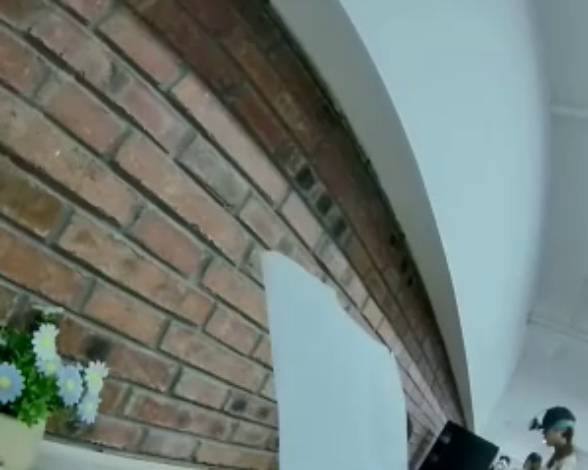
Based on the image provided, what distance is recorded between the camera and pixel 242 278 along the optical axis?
476 millimetres

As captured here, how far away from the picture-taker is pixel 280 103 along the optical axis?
49.6 centimetres

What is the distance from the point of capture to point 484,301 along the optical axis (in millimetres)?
1017

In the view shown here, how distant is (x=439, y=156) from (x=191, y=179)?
0.440 m

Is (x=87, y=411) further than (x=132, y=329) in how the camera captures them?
No

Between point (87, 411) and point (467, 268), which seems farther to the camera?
point (467, 268)

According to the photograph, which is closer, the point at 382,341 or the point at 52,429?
the point at 52,429

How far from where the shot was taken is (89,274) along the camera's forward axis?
319 millimetres

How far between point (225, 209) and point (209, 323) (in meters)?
0.176

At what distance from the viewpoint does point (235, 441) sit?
0.483 m

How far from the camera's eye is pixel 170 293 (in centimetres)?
39.2

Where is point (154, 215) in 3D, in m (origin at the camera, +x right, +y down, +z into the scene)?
(-0.179, -0.033, 0.375)

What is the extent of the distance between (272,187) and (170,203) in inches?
6.77

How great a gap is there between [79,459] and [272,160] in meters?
0.527

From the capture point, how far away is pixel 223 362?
45.7 centimetres

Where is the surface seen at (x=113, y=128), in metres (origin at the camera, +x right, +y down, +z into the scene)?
(-0.209, -0.139, 0.335)

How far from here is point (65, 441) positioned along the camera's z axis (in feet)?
0.901
